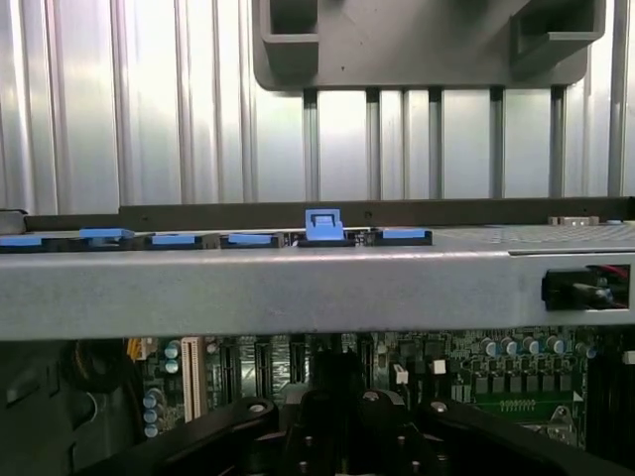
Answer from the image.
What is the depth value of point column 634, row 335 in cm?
23.4
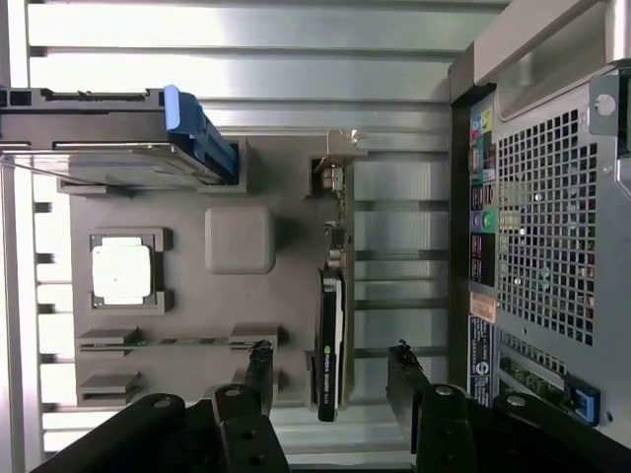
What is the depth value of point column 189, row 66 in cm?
30.1
